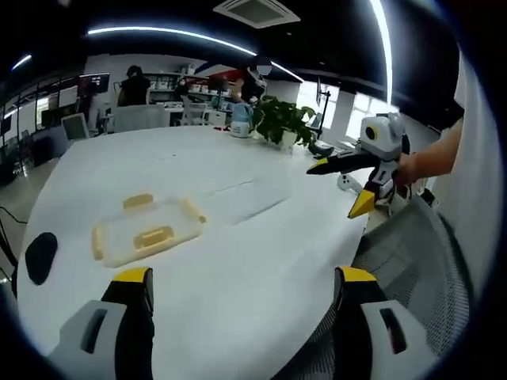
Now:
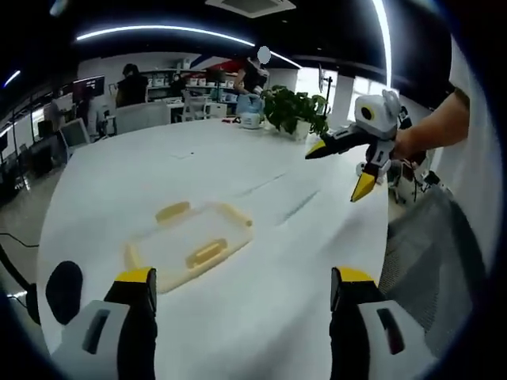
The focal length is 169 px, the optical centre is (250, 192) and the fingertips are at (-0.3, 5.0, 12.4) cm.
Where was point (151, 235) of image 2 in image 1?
[116, 220]
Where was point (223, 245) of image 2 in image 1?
[169, 233]
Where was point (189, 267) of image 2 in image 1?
[137, 248]
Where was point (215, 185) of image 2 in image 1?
[184, 184]
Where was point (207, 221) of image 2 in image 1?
[165, 213]
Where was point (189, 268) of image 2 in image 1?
[137, 249]
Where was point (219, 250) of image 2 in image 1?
[164, 237]
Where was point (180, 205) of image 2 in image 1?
[144, 196]
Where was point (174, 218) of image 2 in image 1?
[138, 207]
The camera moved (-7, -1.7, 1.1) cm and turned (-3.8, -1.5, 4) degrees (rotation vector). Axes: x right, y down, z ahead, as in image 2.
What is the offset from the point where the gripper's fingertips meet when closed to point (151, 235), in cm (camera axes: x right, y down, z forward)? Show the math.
Match in image 1: (116, 220)
Lens distortion: too large to triangulate
Depth ≈ 22.6 cm
Right of the camera ≈ -15.5 cm
Down from the camera ≈ 6.8 cm
From the fingertips = (right, down, depth) − fingertips = (-15.5, 6.8, 22.6) − (-0.3, 5.0, 12.4) = (-15.2, 1.8, 10.2) cm
Is that point where the fingertips would close? no
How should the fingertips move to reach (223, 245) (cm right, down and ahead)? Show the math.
Match in image 1: (169, 233)
Lens distortion: too large to triangulate
Depth ≈ 20.7 cm
Right of the camera ≈ -3.4 cm
Down from the camera ≈ 6.8 cm
From the fingertips = (right, down, depth) − fingertips = (-3.4, 6.8, 20.7) − (-0.3, 5.0, 12.4) = (-3.1, 1.8, 8.3) cm
Is that point where the fingertips would close? no
